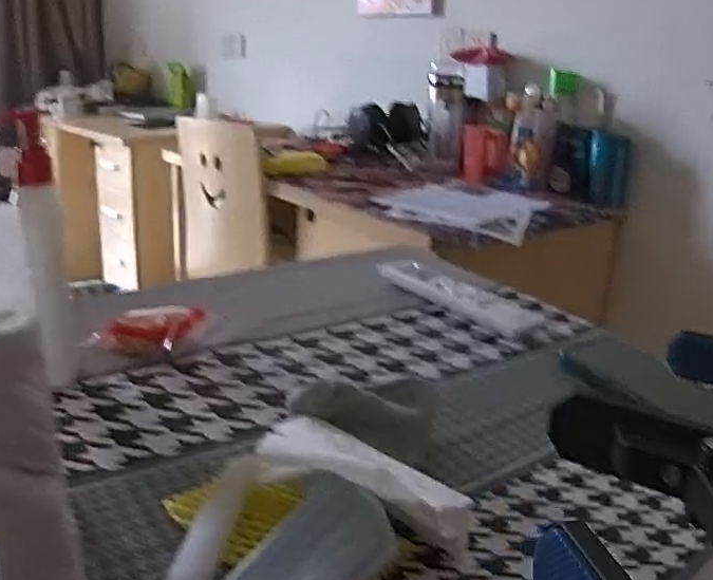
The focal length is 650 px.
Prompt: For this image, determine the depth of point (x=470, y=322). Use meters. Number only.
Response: 0.61

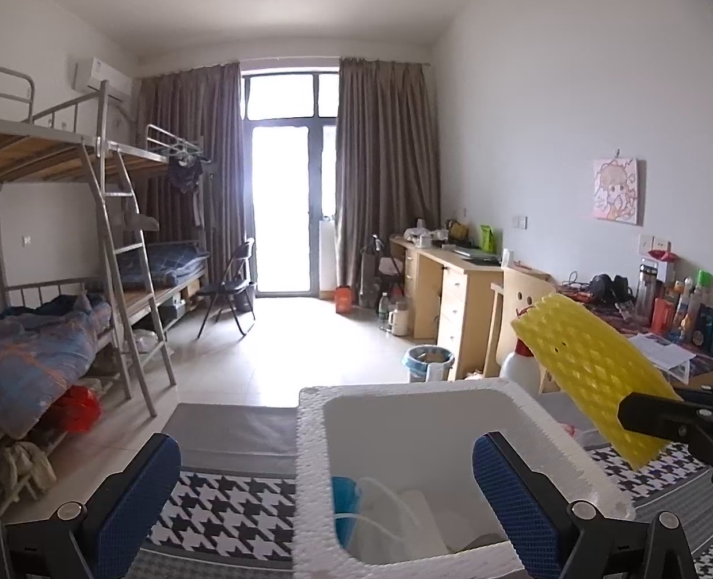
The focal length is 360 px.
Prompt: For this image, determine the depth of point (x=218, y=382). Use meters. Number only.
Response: 2.02

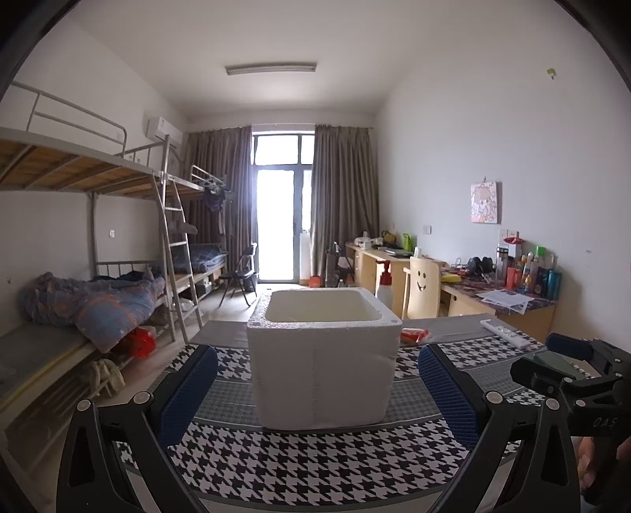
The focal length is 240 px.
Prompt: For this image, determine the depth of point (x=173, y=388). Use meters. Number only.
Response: 0.07

